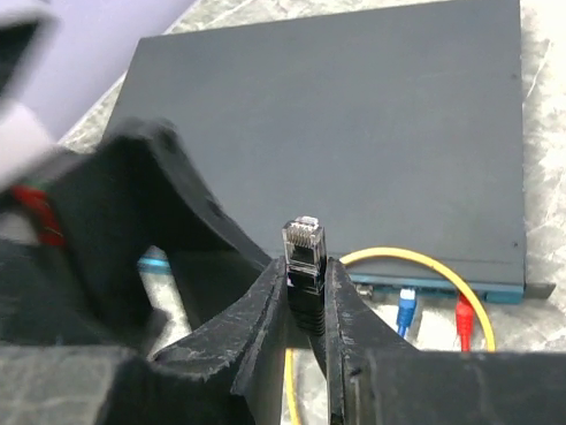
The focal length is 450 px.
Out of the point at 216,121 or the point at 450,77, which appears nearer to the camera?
the point at 450,77

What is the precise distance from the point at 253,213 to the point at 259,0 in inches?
13.48

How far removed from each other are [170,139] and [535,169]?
333 millimetres

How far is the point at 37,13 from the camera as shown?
12.0cm

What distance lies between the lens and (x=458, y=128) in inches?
14.73

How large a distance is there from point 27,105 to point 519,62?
23.55 inches

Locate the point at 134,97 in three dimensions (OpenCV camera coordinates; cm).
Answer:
(-17.3, -13.4, 54.5)

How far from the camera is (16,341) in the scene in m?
0.10

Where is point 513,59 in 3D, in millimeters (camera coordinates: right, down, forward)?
(203, -135, 382)

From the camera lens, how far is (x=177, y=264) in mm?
189

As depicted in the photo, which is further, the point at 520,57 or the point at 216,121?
the point at 216,121

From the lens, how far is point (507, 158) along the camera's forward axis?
347mm

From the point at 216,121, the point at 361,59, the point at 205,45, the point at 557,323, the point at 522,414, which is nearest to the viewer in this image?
the point at 522,414

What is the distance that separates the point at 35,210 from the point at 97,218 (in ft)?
0.06

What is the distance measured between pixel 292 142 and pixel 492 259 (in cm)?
21.0

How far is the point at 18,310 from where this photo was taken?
4.25 inches

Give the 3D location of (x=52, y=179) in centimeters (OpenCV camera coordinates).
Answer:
(-6.7, -1.0, 13.9)

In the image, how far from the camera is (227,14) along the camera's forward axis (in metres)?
0.62

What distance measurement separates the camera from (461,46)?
0.41m

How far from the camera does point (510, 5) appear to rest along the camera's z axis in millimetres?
405

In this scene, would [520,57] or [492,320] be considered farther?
[520,57]

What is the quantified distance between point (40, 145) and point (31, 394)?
0.14 m

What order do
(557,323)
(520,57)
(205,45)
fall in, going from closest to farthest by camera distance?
(557,323) → (520,57) → (205,45)
